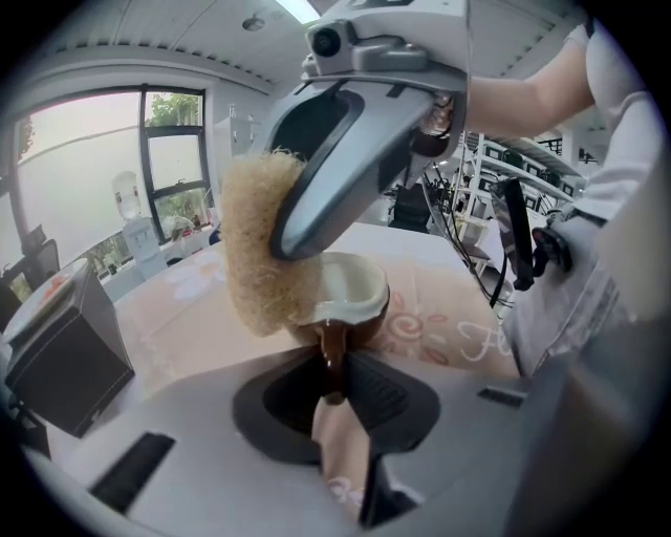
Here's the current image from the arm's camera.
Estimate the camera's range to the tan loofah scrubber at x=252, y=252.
77 mm
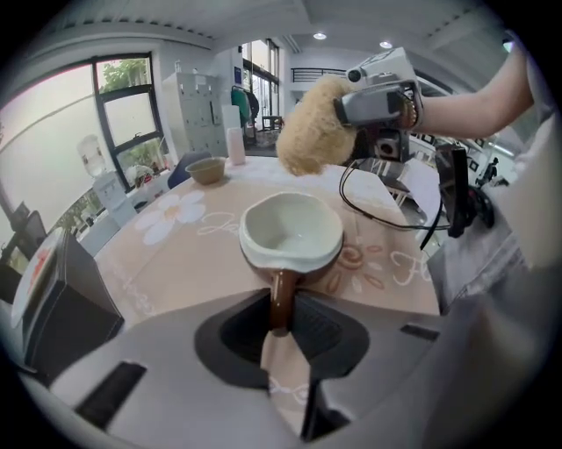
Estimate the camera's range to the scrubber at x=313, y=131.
75 mm
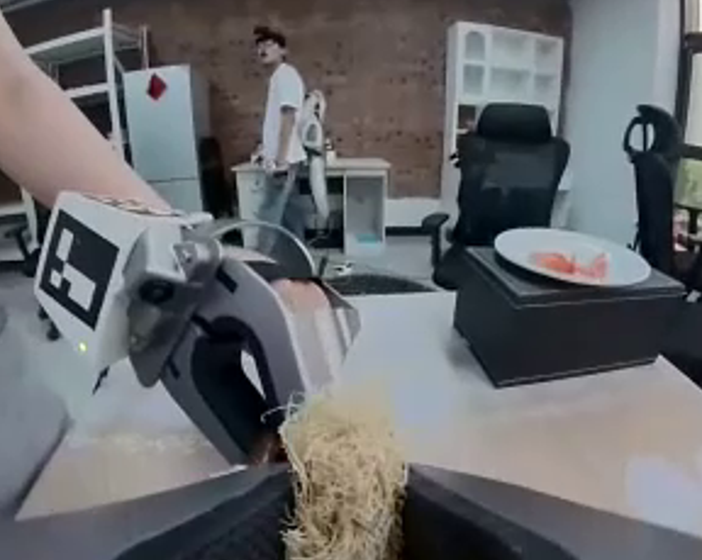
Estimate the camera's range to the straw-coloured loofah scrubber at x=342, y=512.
84 mm
